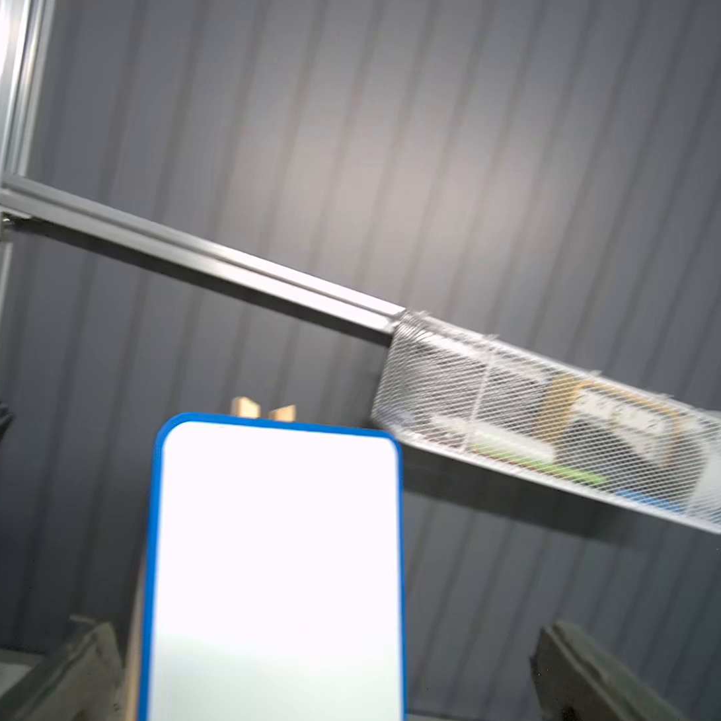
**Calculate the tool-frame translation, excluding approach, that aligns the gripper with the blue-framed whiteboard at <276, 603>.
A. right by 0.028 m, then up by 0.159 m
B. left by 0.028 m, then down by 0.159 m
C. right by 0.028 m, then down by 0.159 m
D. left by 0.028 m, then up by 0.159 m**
B

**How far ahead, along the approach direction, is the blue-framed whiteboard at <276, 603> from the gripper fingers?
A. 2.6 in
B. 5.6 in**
B

